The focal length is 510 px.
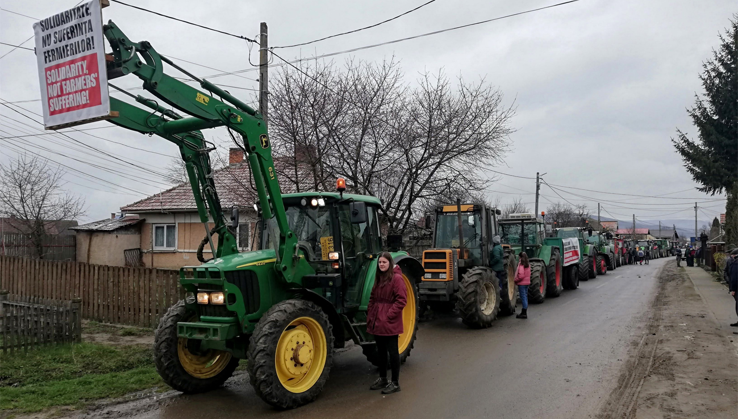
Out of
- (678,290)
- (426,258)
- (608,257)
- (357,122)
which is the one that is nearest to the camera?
(426,258)

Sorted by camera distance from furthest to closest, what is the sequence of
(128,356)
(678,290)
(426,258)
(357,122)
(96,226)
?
1. (96,226)
2. (678,290)
3. (357,122)
4. (426,258)
5. (128,356)

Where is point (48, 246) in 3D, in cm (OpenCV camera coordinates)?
(-1358, 155, 2177)

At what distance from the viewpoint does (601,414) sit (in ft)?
17.6

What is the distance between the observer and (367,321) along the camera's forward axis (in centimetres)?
642

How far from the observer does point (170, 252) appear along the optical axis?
21750 millimetres

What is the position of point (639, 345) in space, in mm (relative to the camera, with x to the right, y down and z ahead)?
(4593, 2311, 8734)

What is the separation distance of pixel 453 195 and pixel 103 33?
1196cm

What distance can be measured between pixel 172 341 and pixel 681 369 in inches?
266

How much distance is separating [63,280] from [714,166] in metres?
26.0

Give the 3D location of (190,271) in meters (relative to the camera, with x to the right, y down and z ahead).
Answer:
(-2.24, 0.77, 6.45)

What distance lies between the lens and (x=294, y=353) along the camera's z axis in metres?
5.71

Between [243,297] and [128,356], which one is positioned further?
[128,356]

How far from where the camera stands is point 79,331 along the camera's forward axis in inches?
335

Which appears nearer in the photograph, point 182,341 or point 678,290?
point 182,341

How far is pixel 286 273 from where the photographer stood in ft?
19.9

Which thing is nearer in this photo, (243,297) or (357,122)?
(243,297)

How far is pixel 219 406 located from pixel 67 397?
180 centimetres

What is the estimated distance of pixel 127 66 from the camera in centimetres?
504

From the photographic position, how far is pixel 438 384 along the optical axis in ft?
21.8

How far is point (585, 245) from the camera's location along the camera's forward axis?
2453 cm

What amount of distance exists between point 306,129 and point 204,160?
21.8ft

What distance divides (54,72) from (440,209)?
28.6 ft
